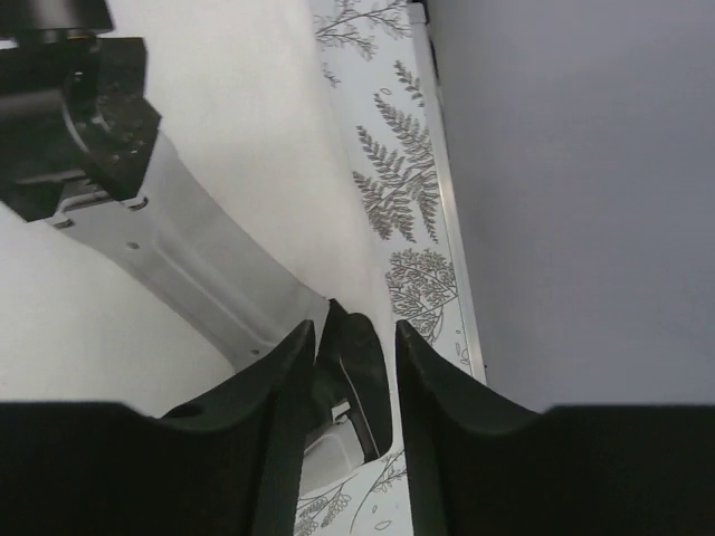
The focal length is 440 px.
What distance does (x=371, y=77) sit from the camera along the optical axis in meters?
0.207

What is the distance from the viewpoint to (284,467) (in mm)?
76

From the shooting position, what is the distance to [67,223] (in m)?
0.146

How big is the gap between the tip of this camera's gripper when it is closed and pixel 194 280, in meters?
0.062

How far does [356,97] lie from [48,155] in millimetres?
130

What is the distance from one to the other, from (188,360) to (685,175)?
0.654 feet

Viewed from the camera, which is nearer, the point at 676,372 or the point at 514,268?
the point at 676,372

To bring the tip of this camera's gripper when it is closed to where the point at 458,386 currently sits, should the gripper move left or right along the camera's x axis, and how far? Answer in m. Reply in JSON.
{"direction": "right", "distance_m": 0.022}

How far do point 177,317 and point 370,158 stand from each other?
113 mm

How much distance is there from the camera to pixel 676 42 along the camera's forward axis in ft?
0.450

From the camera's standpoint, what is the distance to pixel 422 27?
21.5cm

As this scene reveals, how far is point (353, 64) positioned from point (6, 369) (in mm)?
191

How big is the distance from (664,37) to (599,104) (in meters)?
0.029

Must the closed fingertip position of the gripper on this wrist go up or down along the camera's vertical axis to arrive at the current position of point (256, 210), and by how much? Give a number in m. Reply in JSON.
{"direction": "up", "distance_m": 0.047}

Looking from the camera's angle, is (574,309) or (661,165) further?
(574,309)

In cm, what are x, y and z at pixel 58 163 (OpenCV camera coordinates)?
(-8.4, -3.1, 12.2)

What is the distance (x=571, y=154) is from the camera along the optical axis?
0.183m

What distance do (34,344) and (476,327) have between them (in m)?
0.204

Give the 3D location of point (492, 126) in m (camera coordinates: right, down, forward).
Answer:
(0.066, -0.072, 0.216)

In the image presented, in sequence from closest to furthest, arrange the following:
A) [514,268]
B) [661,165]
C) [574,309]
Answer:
[661,165]
[574,309]
[514,268]

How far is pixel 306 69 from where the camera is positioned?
0.641ft

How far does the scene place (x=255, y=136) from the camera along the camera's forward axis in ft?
0.622

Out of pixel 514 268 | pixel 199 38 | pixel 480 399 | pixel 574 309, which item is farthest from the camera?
pixel 514 268

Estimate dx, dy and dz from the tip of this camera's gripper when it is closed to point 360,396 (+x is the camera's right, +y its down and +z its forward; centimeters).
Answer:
(0.2, 3.4, 3.9)

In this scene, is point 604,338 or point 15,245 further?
point 604,338

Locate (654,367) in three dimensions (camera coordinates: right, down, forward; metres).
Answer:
(0.119, 0.038, 0.174)

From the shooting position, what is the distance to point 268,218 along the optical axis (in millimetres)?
195
